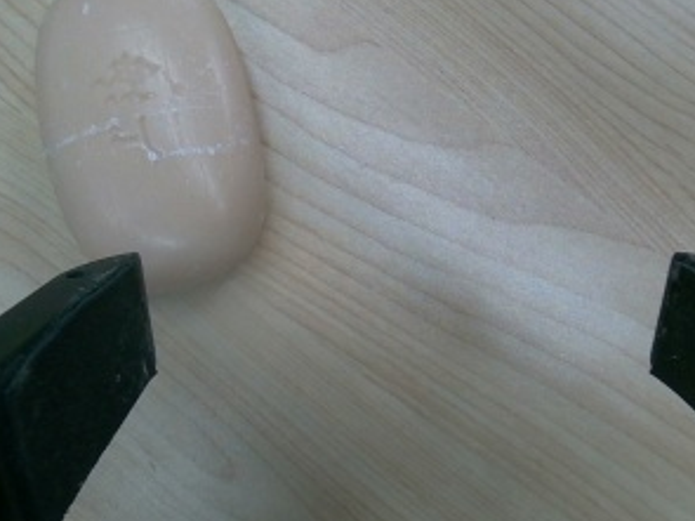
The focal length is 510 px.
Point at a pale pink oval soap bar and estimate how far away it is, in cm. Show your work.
Position in the image: (151, 133)
Edges: (47, 151), (250, 107)
Span in pixels = sqrt((250 - 47)^2 + (151 - 107)^2) = 208 px
True span ≈ 5.4 cm
Depth = focal length * true span / span in pixels = 510 * 5.4 / 208 = 13.2 cm
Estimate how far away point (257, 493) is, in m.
0.151
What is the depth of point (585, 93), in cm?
16.1
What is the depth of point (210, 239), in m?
0.135
